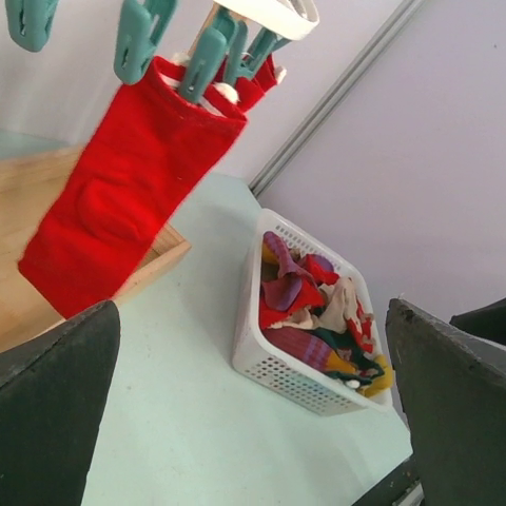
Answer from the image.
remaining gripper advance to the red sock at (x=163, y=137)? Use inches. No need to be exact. Estimated 6 inches.
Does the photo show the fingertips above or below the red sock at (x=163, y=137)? In the photo, the fingertips are below the red sock at (x=163, y=137).
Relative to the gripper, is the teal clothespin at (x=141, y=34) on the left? yes
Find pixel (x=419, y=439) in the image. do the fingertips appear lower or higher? The fingertips are higher in the image.
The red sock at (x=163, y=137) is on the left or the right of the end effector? I'd say left.
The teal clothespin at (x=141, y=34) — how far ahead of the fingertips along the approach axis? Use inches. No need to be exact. 6 inches ahead.
